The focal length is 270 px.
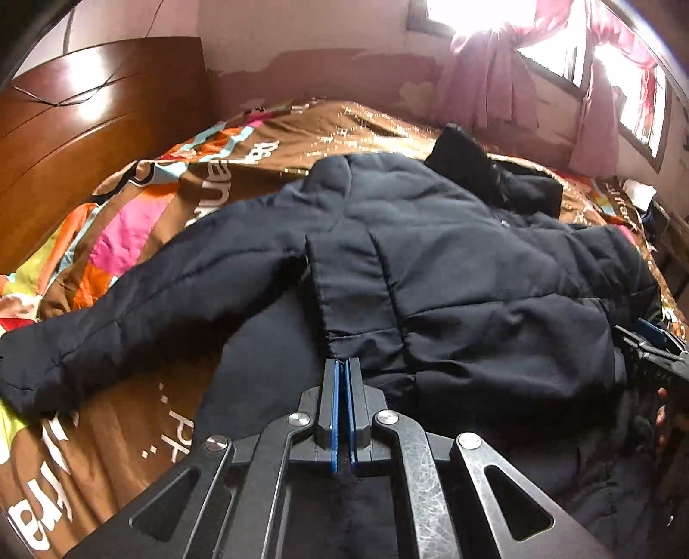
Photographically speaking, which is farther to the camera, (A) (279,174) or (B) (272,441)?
(A) (279,174)

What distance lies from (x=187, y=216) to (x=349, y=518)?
0.42 meters

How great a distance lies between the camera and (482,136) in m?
0.83

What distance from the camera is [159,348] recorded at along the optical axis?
135mm

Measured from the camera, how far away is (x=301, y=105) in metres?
0.69

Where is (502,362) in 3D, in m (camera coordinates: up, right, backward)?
(-0.031, 0.078, -0.108)

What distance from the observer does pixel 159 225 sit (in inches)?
12.69

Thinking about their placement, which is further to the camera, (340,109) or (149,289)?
(340,109)

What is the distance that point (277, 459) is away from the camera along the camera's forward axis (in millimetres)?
58

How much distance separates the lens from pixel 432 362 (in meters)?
0.11

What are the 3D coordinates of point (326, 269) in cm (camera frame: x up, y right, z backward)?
(1.7, -0.8, -15.0)

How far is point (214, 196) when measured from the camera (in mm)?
366

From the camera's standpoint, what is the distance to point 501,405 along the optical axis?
102 millimetres

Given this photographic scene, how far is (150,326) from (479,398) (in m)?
0.18

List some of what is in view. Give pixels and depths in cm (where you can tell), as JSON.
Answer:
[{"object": "large dark navy padded jacket", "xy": [452, 257], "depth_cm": 15.3}, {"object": "glossy brown wooden headboard", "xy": [86, 128]}]

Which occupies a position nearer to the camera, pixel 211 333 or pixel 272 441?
pixel 272 441

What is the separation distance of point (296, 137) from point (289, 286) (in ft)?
1.90

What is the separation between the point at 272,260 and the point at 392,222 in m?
0.11
